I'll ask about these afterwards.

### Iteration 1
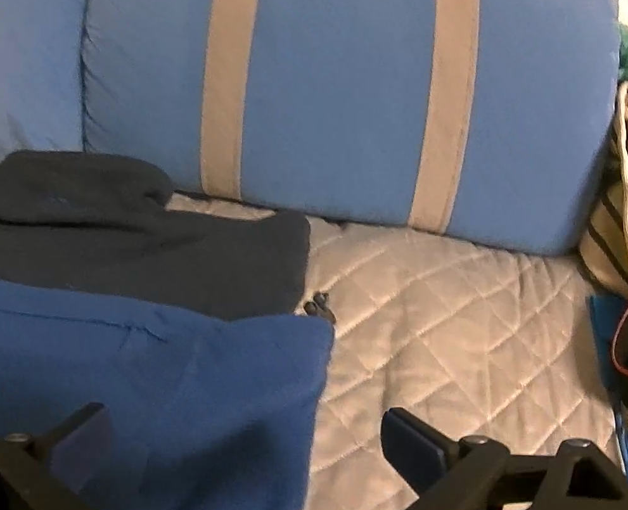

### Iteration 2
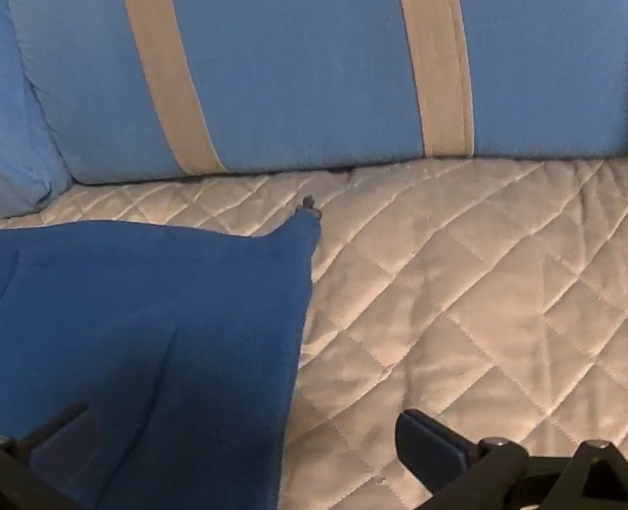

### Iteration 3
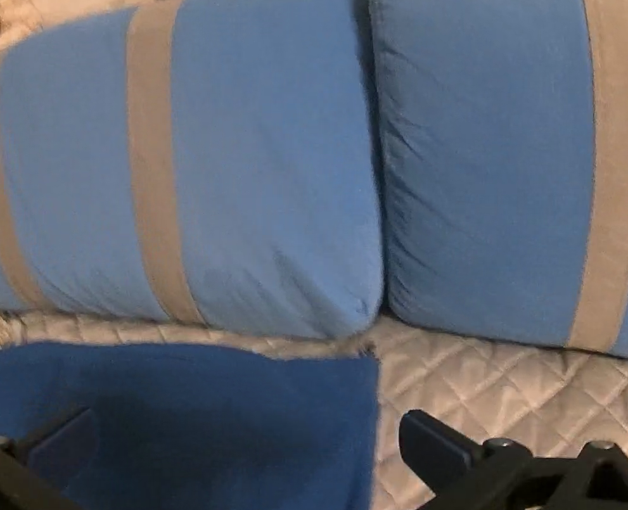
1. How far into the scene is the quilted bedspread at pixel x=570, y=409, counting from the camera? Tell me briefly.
Somewhere near 33.5 centimeters.
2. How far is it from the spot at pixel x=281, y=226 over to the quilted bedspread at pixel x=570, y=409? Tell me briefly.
Looks like 28.9 centimeters.
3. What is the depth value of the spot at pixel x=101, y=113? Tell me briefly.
Approximately 38.1 centimeters.
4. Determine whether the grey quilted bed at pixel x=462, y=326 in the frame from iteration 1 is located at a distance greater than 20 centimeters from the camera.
yep
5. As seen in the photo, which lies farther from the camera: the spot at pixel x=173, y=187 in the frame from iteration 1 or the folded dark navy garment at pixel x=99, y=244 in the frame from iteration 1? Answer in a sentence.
The spot at pixel x=173, y=187 in the frame from iteration 1 is the farther one.
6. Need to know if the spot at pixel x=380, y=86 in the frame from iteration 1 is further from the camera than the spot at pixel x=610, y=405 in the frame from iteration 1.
yep
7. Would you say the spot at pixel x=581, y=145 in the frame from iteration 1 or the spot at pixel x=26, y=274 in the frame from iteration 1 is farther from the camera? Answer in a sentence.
That would be the spot at pixel x=581, y=145 in the frame from iteration 1.
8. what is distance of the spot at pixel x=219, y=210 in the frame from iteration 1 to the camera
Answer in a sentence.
Its depth is about 50.8 centimeters.
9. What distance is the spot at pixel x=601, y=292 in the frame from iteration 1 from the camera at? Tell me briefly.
43.5 centimeters, roughly.
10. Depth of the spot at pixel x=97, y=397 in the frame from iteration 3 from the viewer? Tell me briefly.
Estimated at 32.5 centimeters.
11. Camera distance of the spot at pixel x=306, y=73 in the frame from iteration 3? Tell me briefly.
About 35.4 centimeters.
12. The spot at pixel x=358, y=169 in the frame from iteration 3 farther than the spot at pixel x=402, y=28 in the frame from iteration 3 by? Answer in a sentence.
I'd say 5.1 centimeters.
